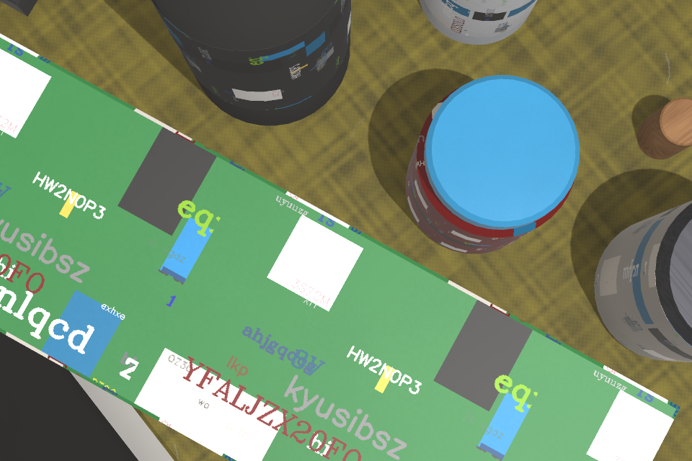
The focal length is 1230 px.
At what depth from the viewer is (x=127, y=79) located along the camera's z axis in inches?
22.89

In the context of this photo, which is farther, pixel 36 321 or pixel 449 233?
pixel 449 233

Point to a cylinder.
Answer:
(667, 130)

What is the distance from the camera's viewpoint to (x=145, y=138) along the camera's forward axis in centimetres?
25.6

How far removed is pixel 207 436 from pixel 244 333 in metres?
0.022

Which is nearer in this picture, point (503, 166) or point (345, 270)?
point (345, 270)

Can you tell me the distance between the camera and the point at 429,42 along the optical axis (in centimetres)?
58.3

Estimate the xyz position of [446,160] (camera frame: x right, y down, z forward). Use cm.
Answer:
(3.8, -2.6, 46.2)

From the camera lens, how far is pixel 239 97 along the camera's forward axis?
1.697 feet

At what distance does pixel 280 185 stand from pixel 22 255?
32.6 cm

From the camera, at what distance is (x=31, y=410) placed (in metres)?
1.129

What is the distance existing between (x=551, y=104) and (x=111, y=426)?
39.86 inches

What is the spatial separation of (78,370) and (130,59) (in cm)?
35.1

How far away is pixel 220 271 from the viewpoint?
254 mm

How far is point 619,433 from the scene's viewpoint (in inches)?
9.89

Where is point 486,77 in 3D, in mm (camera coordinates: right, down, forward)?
(53, -58, 466)

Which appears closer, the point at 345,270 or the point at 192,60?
the point at 345,270

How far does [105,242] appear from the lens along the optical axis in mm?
255
